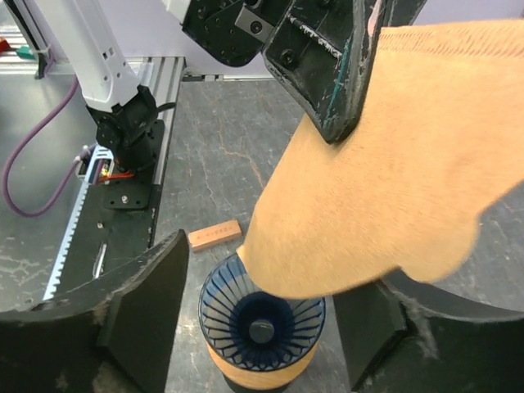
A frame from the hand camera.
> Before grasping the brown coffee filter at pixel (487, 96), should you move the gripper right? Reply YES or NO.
YES.
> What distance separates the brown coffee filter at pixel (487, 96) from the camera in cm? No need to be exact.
Approx. 7 cm.
